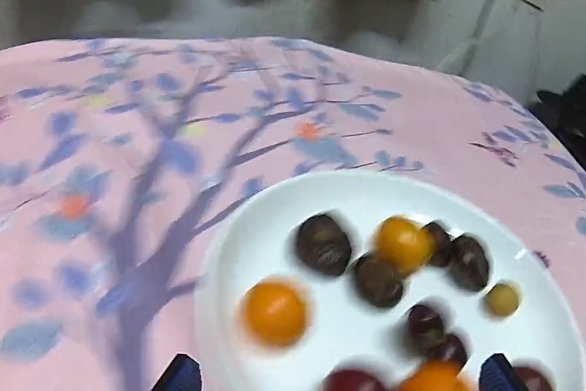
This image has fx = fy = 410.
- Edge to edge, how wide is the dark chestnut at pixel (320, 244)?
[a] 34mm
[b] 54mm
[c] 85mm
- a
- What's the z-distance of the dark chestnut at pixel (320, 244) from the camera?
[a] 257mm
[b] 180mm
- a
